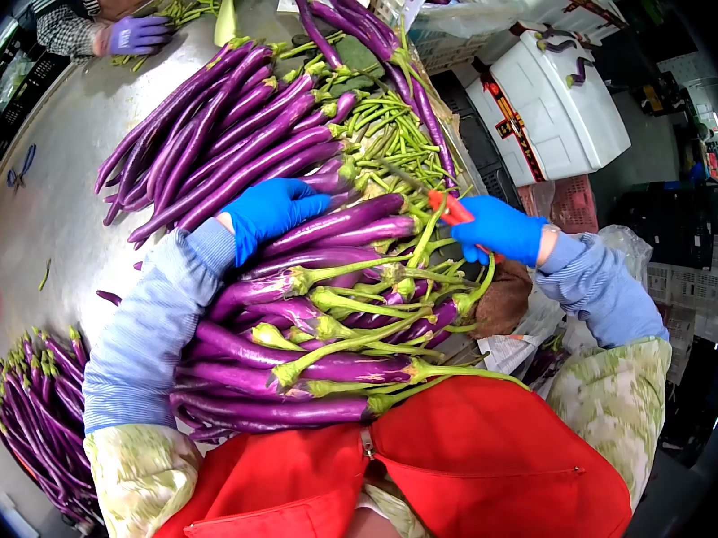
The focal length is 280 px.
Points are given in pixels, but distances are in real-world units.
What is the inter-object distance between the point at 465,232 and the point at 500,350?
0.26m

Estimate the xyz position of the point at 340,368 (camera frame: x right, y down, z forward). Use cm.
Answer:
(-1.4, 8.1, 21.4)

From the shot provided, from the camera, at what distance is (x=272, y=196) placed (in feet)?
0.83

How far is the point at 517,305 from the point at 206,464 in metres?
0.49

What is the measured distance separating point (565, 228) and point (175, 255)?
6.910 feet

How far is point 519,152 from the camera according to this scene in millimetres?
819

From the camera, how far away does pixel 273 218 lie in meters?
0.26

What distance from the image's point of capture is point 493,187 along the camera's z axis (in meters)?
0.81

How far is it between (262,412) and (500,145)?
110.1 cm

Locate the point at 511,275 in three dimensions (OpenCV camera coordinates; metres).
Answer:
(0.259, 0.011, 0.417)

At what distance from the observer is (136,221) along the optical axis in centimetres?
35.4

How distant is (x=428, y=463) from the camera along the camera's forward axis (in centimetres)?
15.7

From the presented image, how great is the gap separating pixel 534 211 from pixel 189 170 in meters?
1.31

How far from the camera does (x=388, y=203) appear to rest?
31.5 cm

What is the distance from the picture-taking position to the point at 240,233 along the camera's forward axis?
22.9 cm

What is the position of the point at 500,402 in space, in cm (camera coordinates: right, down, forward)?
(14.6, 13.5, 22.9)

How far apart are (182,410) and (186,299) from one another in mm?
270

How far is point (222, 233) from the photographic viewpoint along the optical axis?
224 millimetres
